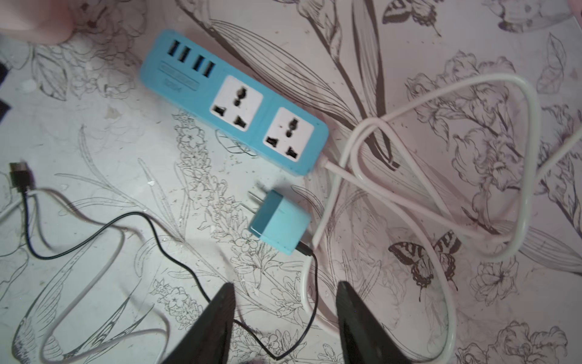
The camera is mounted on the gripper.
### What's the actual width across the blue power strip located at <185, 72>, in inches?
1.9

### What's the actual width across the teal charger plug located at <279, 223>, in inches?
1.7

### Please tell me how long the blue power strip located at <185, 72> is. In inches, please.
6.2

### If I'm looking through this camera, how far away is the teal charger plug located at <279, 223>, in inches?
7.0

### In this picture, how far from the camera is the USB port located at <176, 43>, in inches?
6.6

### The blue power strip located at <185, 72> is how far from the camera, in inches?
6.5

